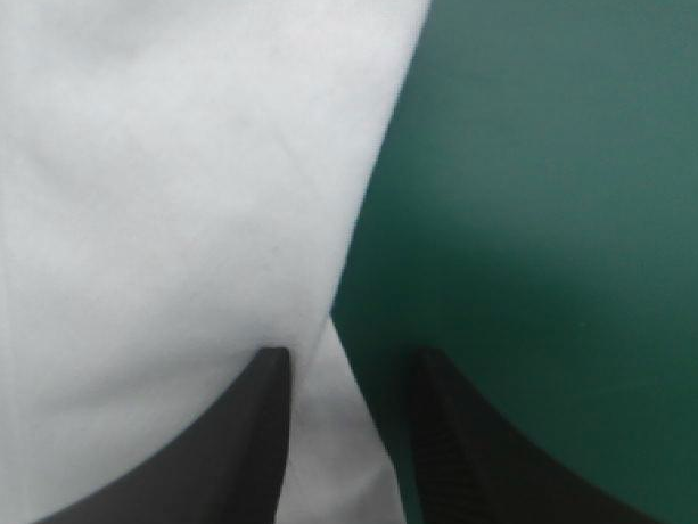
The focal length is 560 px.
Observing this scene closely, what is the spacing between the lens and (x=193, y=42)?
0.100m

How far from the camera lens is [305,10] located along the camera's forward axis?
0.321 feet

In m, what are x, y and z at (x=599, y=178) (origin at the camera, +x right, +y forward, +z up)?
(0.047, 0.105, 0.016)

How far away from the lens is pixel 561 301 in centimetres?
11.3

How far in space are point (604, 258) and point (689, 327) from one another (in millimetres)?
23

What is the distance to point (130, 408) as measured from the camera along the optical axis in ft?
0.401

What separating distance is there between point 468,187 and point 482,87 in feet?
0.060

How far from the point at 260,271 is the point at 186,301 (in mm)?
16

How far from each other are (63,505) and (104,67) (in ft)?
0.319

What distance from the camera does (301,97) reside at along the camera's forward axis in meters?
0.103

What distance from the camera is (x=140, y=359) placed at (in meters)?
0.118

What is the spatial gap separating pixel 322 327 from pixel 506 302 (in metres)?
0.037

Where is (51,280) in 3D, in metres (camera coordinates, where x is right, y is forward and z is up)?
(-0.059, 0.113, -0.004)

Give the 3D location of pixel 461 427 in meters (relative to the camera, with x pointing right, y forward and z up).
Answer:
(0.017, 0.088, -0.025)

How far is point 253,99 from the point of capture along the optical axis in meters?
0.103

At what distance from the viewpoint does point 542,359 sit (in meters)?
0.117

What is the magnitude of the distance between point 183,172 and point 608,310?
0.087 metres

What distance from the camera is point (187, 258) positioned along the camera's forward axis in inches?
4.41

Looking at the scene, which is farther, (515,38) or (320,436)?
(320,436)
